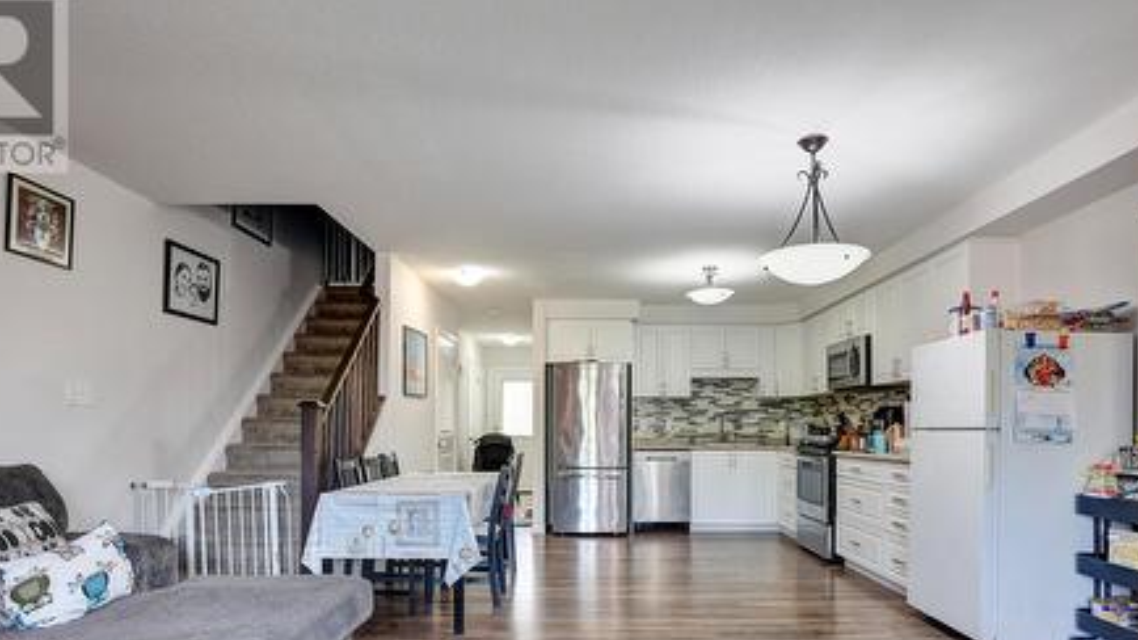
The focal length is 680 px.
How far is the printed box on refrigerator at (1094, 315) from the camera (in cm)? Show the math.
Opposite edges: (1061, 318), (1135, 314)
Physical size ≈ 35.7 cm
Size in the image = √((1135 − 1061)² + (318 − 314)²) = 74 px
Depth = focal length × physical size / size in the image = 680 × 35.7 / 74 = 328.1 cm
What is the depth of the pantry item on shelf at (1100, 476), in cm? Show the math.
Opposite edges: (1101, 460), (1101, 496)
Physical size ≈ 16.9 cm
Size in the image = 496 − 460 = 36 px
Depth = focal length × physical size / size in the image = 680 × 16.9 / 36 = 319.2 cm
